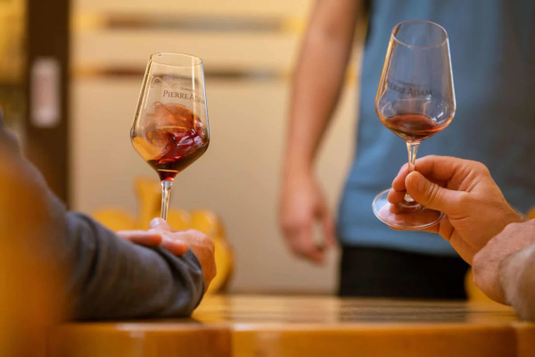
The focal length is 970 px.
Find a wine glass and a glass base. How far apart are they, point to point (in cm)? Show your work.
Wine glass: pixel (413, 105), depth ≈ 95.3 cm
Glass base: pixel (405, 215), depth ≈ 97.2 cm
Difference in the image plane ≈ 10.8 cm
Depth difference = 97.2 − 95.3 = 1.9 cm
Total distance = √(difference in the image plane² + depth difference²) = √(10.8² + 1.9²) = 11.0 cm
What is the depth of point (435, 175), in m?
0.967
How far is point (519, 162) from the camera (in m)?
1.410
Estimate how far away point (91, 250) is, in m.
0.809
